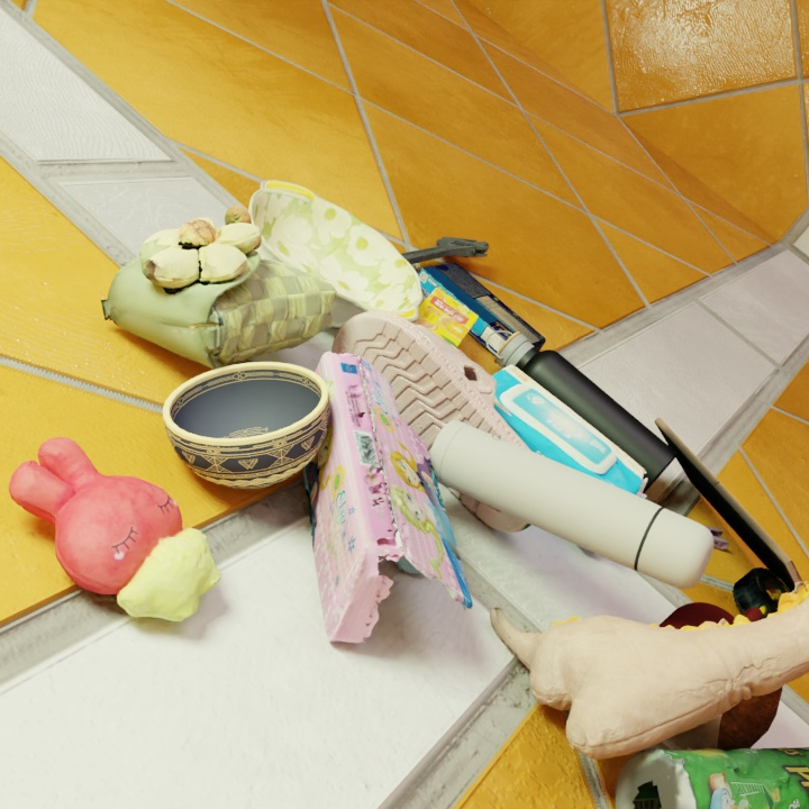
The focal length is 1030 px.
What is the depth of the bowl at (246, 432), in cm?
72.1
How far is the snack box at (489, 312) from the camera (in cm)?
117.8
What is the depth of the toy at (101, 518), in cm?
60.5
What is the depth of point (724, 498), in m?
1.044
